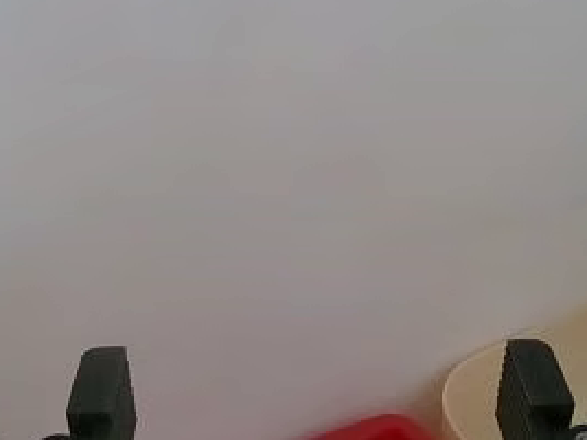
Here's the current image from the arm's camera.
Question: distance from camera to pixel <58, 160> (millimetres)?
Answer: About 279 mm

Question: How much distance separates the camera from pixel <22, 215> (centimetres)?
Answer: About 28 cm

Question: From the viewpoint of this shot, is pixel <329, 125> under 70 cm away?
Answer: Yes

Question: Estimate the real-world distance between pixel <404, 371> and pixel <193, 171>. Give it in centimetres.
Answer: About 19 cm

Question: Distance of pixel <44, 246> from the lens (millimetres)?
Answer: About 288 mm

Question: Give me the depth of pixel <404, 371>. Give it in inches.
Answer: About 17 in

